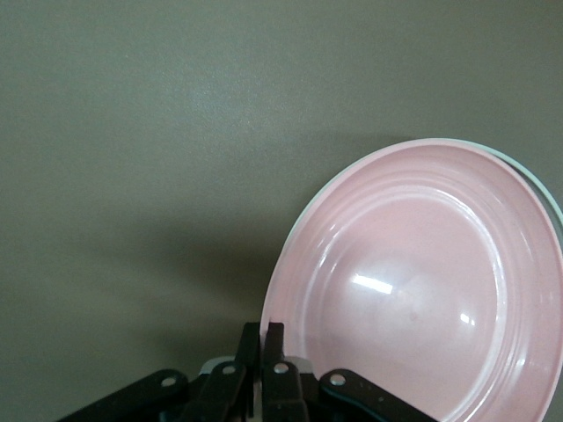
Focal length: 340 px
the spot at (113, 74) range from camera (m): 0.195
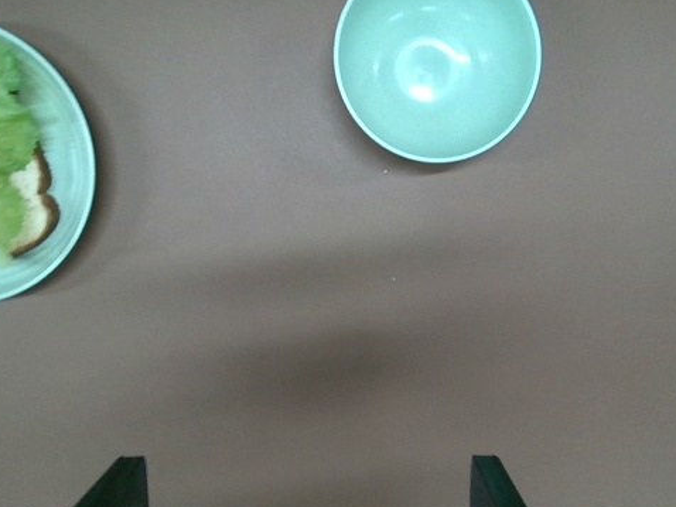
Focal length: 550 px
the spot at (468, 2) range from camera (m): 0.375
